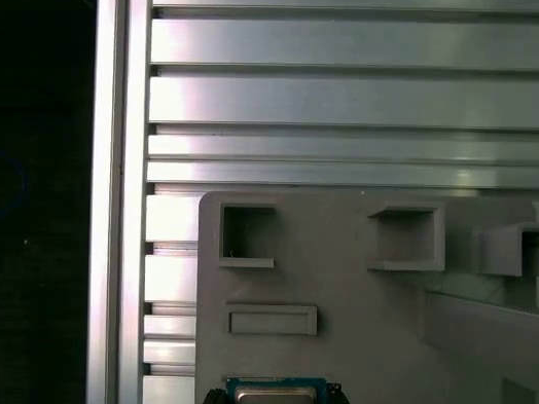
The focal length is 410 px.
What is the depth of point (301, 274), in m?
0.260
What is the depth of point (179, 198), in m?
0.270
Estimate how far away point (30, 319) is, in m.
1.112
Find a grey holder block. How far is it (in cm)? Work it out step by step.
Location: (410, 225)
Edges: (407, 202), (407, 270)
Size in the image = 270 - 202 = 68 px
Actual size ≈ 3.8 cm
Distance = focal length * actual size / size in the image = 410 * 3.8 / 68 = 22.9 cm
